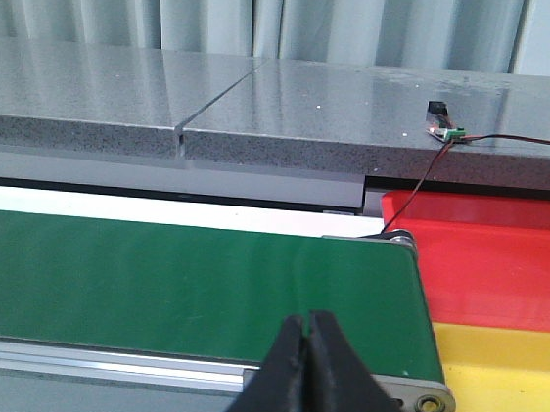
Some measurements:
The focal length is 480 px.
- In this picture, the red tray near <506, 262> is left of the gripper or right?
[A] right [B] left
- [A]
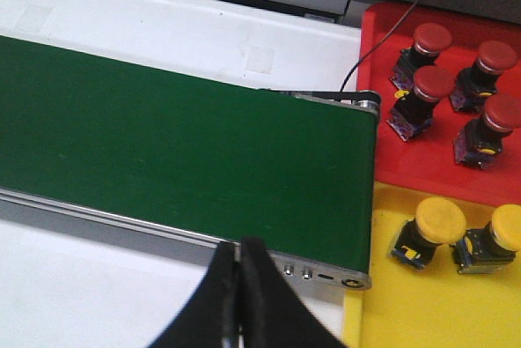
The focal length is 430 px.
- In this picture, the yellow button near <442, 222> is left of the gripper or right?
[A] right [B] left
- [A]
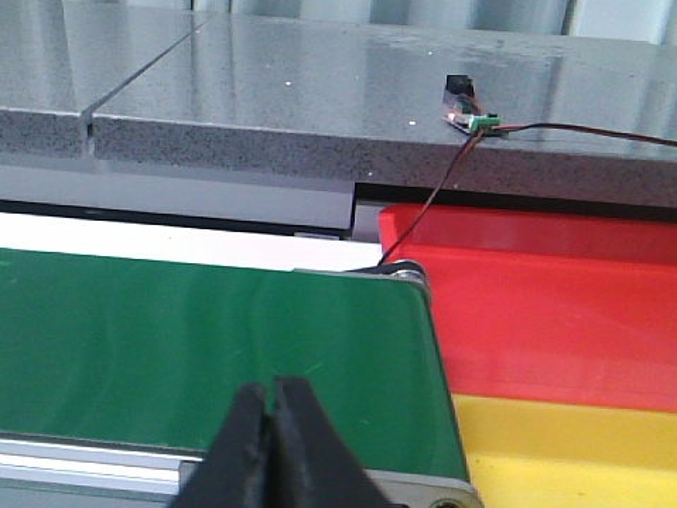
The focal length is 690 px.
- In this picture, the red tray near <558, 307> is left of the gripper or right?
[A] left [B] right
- [B]
